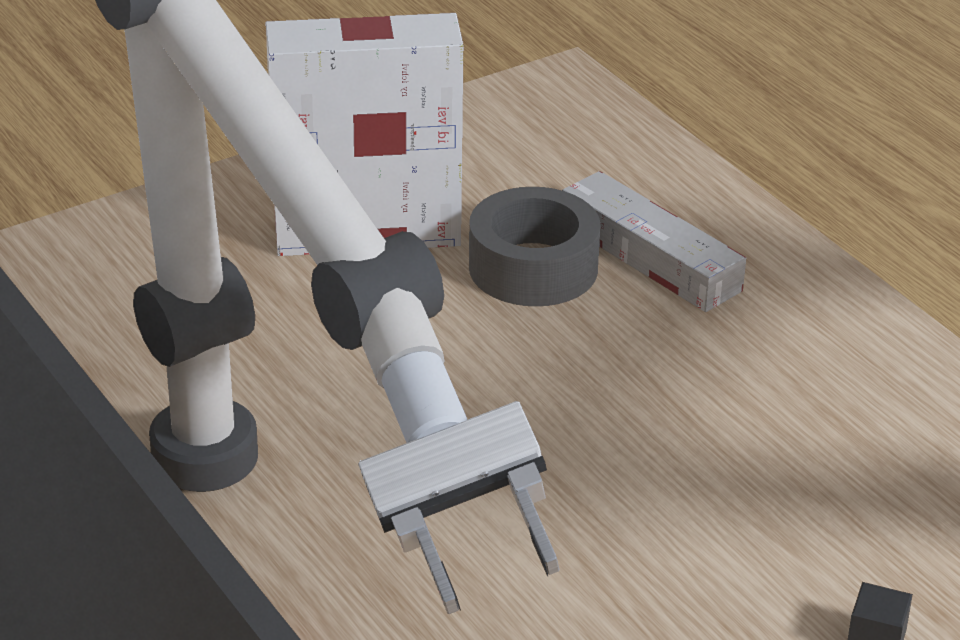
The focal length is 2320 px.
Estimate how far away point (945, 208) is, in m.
3.526
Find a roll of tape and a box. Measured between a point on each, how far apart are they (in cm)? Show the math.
Roll of tape: pixel (534, 266), depth: about 195.1 cm
Box: pixel (662, 244), depth: about 198.7 cm
Difference in the image plane: about 11.2 cm
Depth difference = 198.7 - 195.1 = 3.6 cm
Total distance = sqrt(difference in the image plane^2 + depth difference^2) = sqrt(11.2^2 + 3.6^2) = 11.8 cm
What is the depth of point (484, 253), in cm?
196.8
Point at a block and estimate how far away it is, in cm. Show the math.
Position in the image: (879, 613)
Edges: (853, 610), (907, 619)
Span in pixels = sqrt((907 - 853)^2 + (619 - 610)^2) = 55 px
Physical span: about 3.8 cm
Depth = focal length * physical span / span in pixels = 2320 * 3.8 / 55 = 160.3 cm
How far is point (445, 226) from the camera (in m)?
2.031
